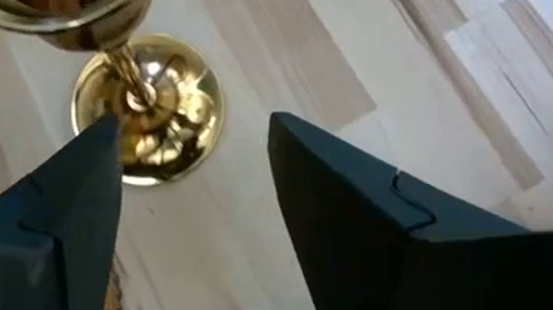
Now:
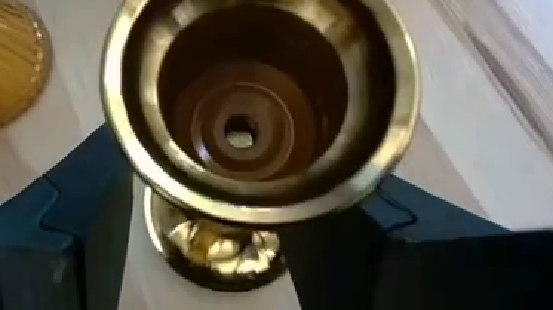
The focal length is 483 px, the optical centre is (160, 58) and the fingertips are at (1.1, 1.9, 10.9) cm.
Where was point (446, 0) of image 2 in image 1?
out of view
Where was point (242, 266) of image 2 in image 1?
[165, 155]
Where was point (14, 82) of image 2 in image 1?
out of view
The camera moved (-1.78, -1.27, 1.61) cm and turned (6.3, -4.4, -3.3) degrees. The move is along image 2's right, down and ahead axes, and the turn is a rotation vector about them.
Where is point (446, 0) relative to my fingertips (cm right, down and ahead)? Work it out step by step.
In image 1: out of view, so can't triangulate
Depth: about 21.9 cm
Right of the camera = (x - centre x) * depth / focal length = (446 - 160) * 21.9 / 483 = 13.0 cm
Down from the camera = (y - centre y) * depth / focal length = (0 - 58) * 21.9 / 483 = -2.6 cm
Offset = (right, down, depth) - fingertips = (13.0, -2.6, 21.9) - (1.1, 1.9, 10.9) = (11.9, -4.5, 11.0) cm
If I closed now, would that point be between the fingertips? no
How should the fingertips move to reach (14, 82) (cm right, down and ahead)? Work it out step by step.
In image 1: out of view, so can't triangulate
Depth: about 21.3 cm
Right of the camera = (x - centre x) * depth / focal length = (14 - 160) * 21.3 / 483 = -6.4 cm
Down from the camera = (y - centre y) * depth / focal length = (82 - 58) * 21.3 / 483 = 1.1 cm
Offset = (right, down, depth) - fingertips = (-6.4, 1.1, 21.3) - (1.1, 1.9, 10.9) = (-7.5, -0.8, 10.4) cm
If I closed now, would that point be between the fingertips? no
